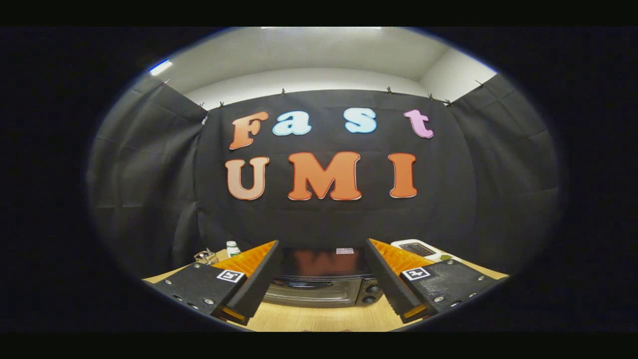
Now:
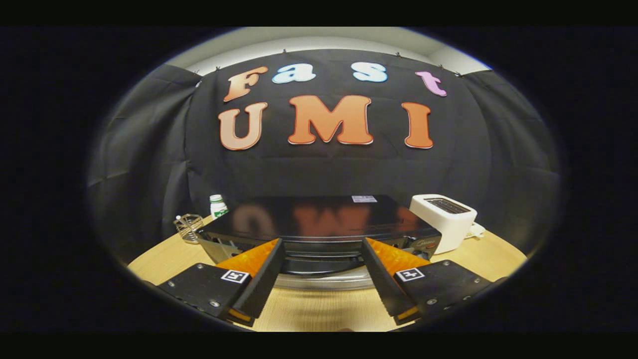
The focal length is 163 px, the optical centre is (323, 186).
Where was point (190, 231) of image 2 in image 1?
hidden
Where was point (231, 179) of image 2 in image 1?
[237, 223]
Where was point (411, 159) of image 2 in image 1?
[396, 208]
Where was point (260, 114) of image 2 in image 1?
[263, 169]
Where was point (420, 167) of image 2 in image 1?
[404, 215]
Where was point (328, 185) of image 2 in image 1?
[322, 233]
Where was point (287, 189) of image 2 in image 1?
[287, 235]
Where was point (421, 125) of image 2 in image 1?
[406, 175]
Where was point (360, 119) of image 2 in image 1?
[350, 176]
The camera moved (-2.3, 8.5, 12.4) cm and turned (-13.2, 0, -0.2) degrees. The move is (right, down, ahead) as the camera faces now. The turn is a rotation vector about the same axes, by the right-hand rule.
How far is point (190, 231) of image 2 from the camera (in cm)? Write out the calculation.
In image 1: hidden, so can't triangulate
Depth ≈ 39.1 cm
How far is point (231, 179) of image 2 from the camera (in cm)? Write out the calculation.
In image 1: (237, 223)
Lens distortion: too large to triangulate
Depth ≈ 70.6 cm
